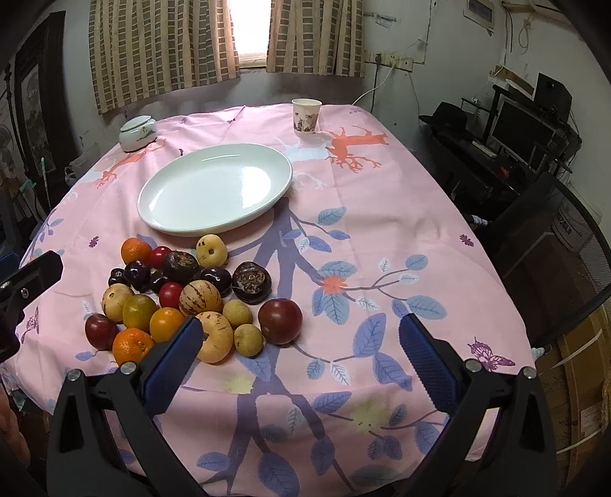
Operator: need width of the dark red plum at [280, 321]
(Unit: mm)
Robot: about 38 mm
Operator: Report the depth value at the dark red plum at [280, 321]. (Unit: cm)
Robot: about 19 cm
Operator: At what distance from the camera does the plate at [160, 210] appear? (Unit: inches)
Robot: about 13 in
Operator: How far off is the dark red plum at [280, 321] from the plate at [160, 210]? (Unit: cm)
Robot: about 27 cm
